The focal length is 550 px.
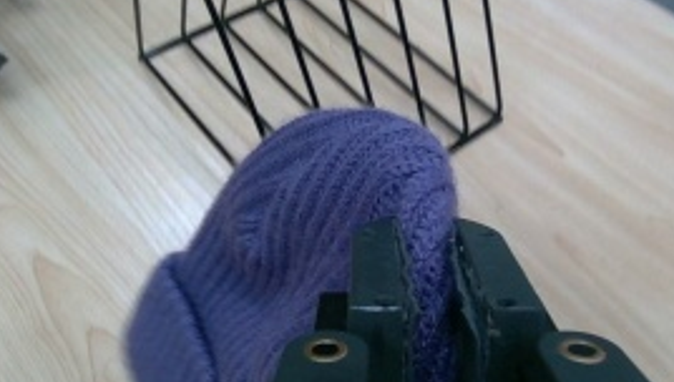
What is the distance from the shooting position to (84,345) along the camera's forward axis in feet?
0.89

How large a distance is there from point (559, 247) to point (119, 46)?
0.32 m

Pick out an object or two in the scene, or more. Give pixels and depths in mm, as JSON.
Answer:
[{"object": "beanie", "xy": [310, 217], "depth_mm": 140}]

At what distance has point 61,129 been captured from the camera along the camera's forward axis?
1.159 feet

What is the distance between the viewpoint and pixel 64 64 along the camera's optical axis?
1.273 ft

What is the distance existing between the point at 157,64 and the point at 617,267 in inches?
12.63

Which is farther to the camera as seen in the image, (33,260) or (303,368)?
(33,260)

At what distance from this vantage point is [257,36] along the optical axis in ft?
1.32

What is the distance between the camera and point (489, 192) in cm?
32.3

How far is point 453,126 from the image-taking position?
352 millimetres

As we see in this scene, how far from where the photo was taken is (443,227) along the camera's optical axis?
0.356 feet

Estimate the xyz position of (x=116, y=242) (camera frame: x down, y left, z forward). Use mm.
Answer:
(28, 119, 304)

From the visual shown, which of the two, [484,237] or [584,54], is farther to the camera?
[584,54]

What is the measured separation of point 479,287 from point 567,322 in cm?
22.2

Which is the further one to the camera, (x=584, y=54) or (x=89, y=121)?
(x=584, y=54)

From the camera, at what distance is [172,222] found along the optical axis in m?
0.31

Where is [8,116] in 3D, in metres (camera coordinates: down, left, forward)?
(-0.046, 0.204, 0.359)

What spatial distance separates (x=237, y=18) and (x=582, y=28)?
259mm
